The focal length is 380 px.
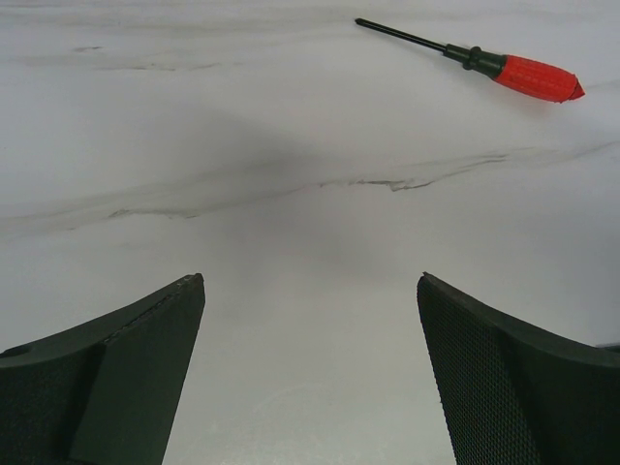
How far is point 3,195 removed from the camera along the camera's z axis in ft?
0.703

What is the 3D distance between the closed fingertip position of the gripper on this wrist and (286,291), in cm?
8.4

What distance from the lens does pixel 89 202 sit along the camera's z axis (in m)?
0.221

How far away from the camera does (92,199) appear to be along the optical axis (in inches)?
8.72

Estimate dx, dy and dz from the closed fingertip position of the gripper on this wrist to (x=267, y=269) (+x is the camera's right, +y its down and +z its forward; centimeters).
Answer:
(-1.9, 0.4, 8.2)

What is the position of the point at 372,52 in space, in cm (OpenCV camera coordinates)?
(4.4, -12.9, 26.8)

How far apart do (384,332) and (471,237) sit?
3.52 inches

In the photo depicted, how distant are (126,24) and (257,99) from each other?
0.096 meters

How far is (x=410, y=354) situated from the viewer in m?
0.238

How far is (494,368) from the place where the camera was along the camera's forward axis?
8.6cm

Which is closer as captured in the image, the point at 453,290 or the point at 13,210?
the point at 453,290

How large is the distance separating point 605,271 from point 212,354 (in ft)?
0.916

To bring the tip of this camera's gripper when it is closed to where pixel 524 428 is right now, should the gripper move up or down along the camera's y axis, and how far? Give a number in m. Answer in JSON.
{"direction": "down", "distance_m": 0.020}

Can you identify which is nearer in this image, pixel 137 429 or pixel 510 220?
pixel 137 429

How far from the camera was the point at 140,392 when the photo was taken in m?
0.099

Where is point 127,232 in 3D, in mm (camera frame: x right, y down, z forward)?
(-107, -1, 222)

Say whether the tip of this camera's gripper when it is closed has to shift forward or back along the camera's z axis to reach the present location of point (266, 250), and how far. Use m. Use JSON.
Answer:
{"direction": "forward", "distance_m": 0.084}

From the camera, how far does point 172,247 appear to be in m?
0.225

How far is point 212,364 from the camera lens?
0.715 ft

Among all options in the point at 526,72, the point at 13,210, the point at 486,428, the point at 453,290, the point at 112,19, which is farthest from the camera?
the point at 526,72

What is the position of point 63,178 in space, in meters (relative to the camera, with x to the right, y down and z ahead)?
(-0.145, -0.032, 0.221)

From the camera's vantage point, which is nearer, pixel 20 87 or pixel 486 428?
pixel 486 428

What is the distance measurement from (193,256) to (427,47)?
22.3 cm

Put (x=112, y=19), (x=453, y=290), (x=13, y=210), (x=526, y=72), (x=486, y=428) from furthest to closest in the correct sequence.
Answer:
(x=526, y=72) > (x=112, y=19) > (x=13, y=210) > (x=453, y=290) > (x=486, y=428)

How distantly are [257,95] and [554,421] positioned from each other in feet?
0.769

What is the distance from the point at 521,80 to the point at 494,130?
1.54 inches

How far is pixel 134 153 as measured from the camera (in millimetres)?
230
